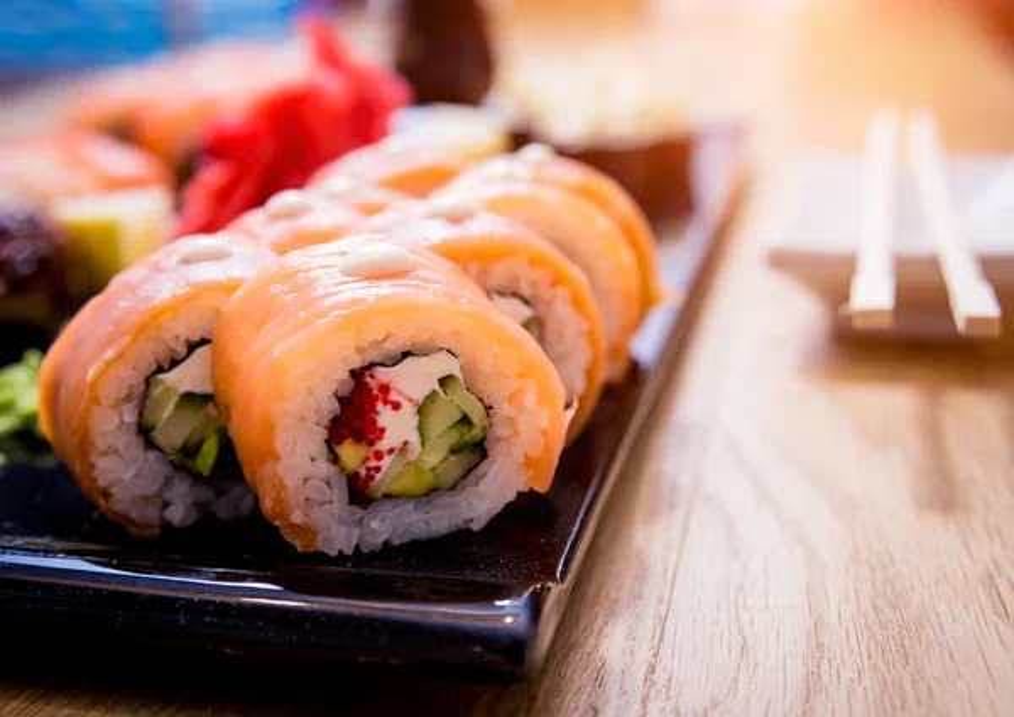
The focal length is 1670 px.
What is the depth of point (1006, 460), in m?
0.47
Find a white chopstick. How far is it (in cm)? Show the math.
Pixel: (948, 234)
Opposite edges: (913, 115), (982, 335)
Apparent span = √((982 - 913)² + (335 - 115)²) = 231 px
Physical span ≈ 7.0 cm
Depth = focal length · physical span / apparent span = 1670 · 7.0 / 231 = 50.6 cm
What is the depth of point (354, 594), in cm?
37.7
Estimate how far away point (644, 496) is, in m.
0.46
